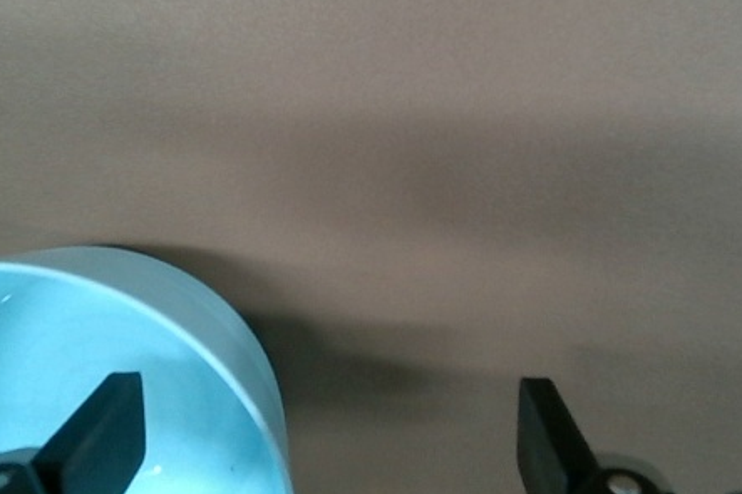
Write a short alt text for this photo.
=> A light blue bowl sits on a plain brownish-grey surface, with two black gripper fingers at the bottom edge.
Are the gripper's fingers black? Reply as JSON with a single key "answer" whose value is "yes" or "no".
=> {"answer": "yes"}
Sideways adjustment for the blue bowl @ (x=22, y=404)?
=> left 0.088 m
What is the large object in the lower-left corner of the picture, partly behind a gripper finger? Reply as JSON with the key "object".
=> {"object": "bowl"}
